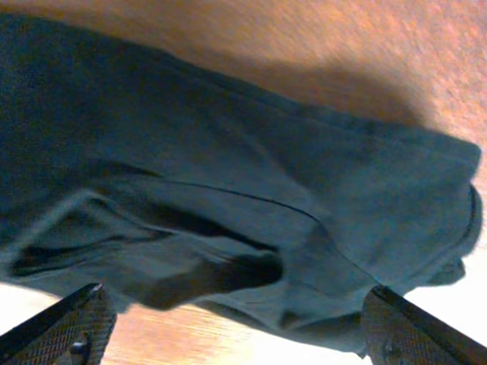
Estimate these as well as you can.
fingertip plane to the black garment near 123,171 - 8.9 cm
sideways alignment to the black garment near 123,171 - left 6.0 cm
